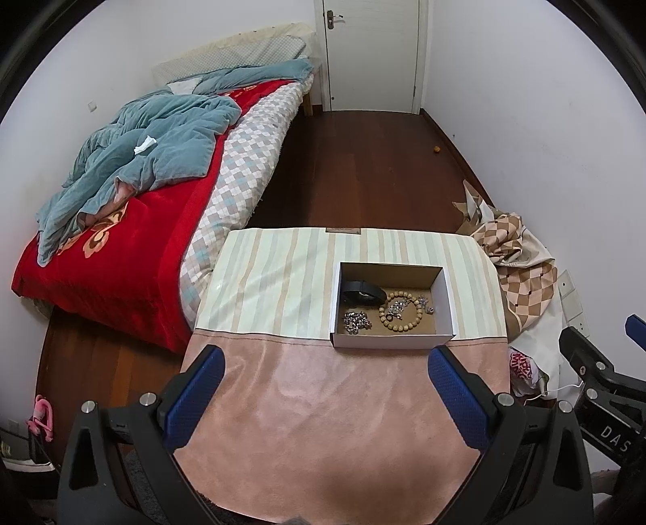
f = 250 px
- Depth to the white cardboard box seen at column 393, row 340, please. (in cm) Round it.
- 33 cm
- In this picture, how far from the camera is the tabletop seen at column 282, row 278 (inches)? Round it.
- 18 in
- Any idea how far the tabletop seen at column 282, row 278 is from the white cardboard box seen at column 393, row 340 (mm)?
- 231 mm
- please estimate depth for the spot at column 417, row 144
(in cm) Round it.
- 154 cm
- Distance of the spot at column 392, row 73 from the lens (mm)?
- 1563 mm
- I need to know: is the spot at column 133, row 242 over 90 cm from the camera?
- no
